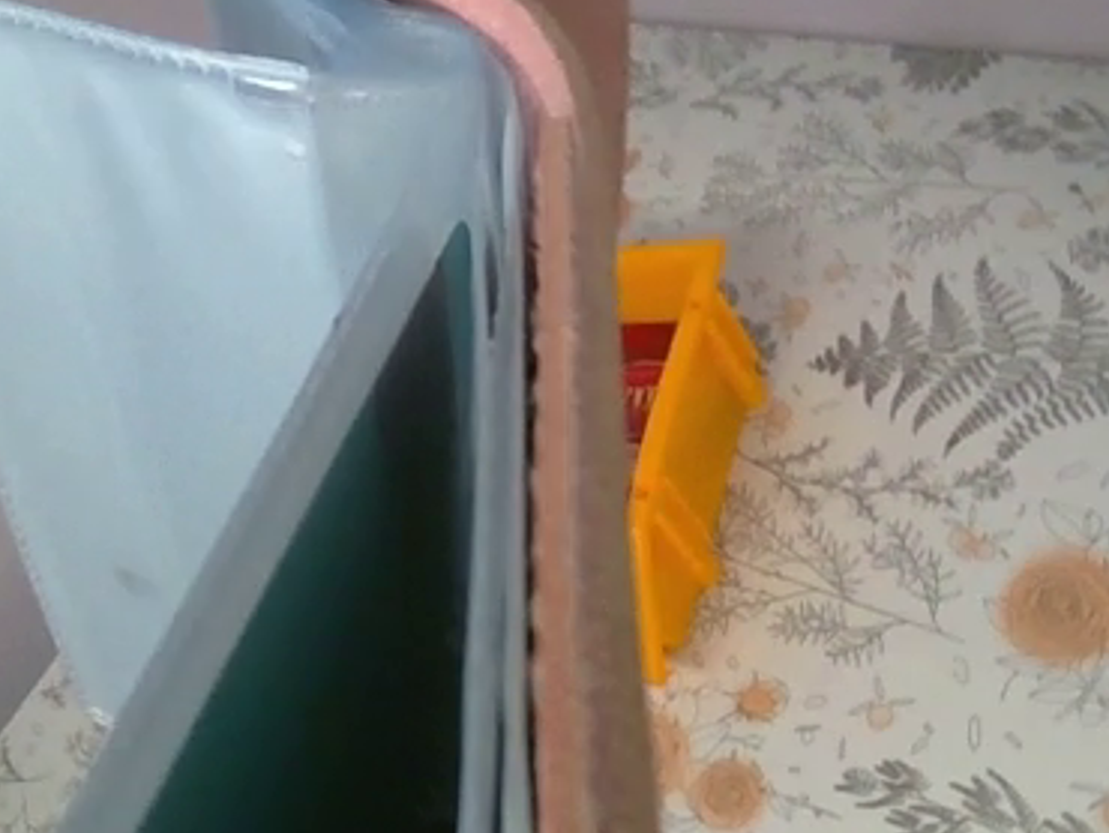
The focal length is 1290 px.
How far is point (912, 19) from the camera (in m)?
0.652
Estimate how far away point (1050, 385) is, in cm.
52.0
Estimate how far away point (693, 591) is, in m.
0.532
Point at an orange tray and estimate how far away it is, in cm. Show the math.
Pixel: (693, 361)
Endpoints: (686, 241), (702, 591)
Size in the image = √((702 - 686)² + (591 - 241)²) = 350 px
True size ≈ 14.7 cm
Depth = focal length · true size / size in the image = 1290 · 14.7 / 350 = 54.2 cm
